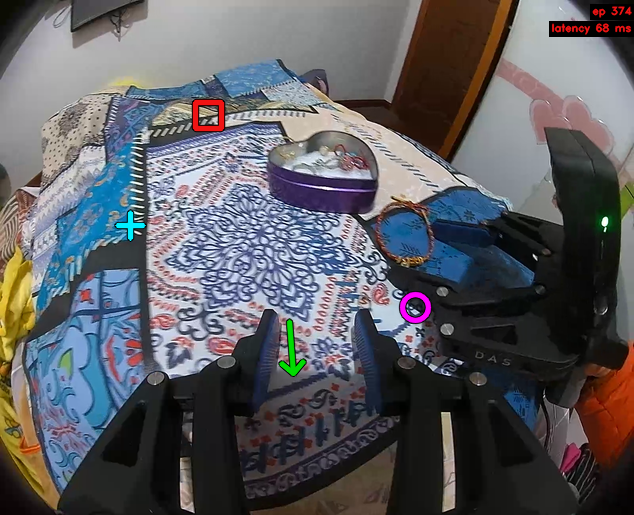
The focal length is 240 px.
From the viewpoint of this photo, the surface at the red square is 9.8 in away.
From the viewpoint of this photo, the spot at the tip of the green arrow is 4.3 in away.
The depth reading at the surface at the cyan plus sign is 6.2 in.
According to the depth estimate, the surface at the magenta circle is 5.9 in from the camera.
